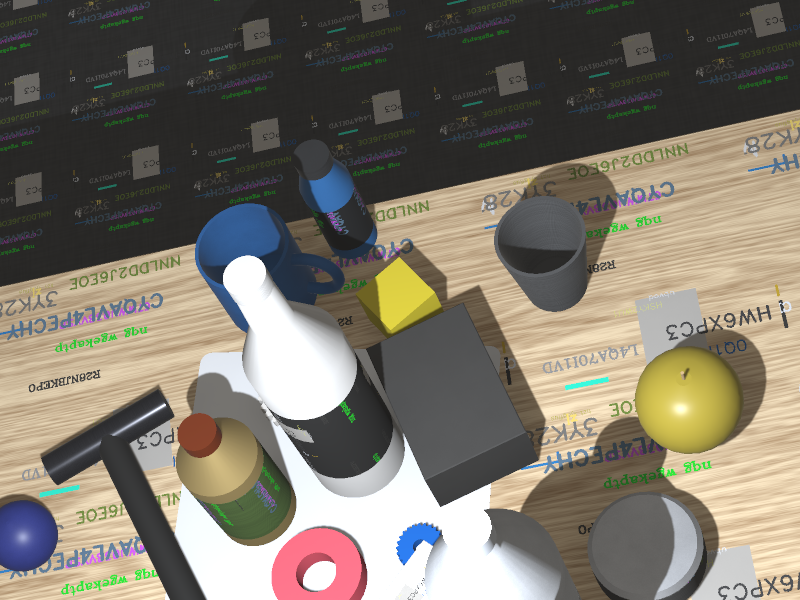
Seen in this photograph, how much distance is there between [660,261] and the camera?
159.1cm

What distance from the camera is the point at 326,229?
162.2 cm

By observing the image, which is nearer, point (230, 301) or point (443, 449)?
point (443, 449)

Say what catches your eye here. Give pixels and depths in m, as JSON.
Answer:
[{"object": "ball", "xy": [26, 535], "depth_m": 1.553}]

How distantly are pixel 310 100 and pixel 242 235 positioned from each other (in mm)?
1248

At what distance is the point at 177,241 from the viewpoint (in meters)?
2.81

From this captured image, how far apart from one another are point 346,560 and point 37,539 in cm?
24.8

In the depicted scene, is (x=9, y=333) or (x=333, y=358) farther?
(x=9, y=333)

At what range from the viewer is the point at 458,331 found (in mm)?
1541

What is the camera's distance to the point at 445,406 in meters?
1.51

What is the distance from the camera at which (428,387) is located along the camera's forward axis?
1524mm

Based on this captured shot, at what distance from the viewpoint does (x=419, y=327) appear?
155.0 cm

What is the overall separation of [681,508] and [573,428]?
0.412 feet

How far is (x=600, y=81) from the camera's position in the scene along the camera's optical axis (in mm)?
2766

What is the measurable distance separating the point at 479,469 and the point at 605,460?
0.10 meters

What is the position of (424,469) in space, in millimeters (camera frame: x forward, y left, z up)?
(1493, -18, -128)

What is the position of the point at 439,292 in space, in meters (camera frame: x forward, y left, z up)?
(1.626, -0.032, 0.006)
